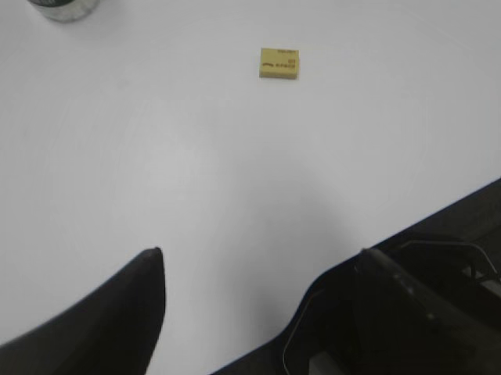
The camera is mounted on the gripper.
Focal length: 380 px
Q1. Is the bottle to your left, gripper-wise? Return JSON.
A1. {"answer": true}

Q2. Looking down the gripper's axis, how far ahead of the tips is the bottle? Give it in inches. Return JSON.
A2. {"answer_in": 9.6}

Q3. What is the up/down distance the TCP must travel in the tool frame to align with the bottle? Give it in inches. Return JSON. Positive means down.
A3. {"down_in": -3.3}

